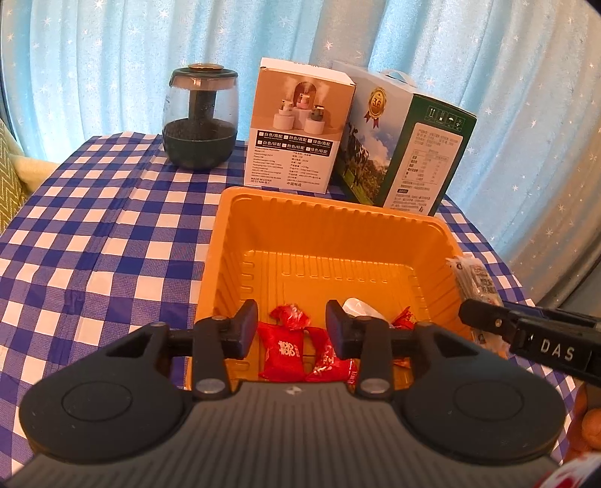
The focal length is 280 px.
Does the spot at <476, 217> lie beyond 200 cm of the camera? nope
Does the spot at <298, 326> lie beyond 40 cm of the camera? nope
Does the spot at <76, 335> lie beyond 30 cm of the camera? nope
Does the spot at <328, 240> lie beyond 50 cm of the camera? nope
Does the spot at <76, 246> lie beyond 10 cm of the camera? yep
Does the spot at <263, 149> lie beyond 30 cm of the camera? yep
